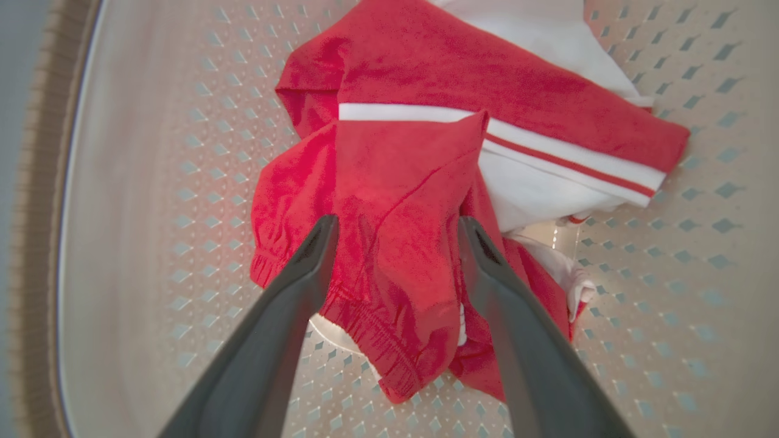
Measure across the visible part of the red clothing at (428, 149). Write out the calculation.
Real size: about 23.1 cm
Edges: (306, 43), (593, 293)
Size in pixels = sqrt((593 - 306)^2 + (293 - 43)^2) = 381 px
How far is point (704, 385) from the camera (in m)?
0.115
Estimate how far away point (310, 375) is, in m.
0.168
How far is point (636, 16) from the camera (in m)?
0.155
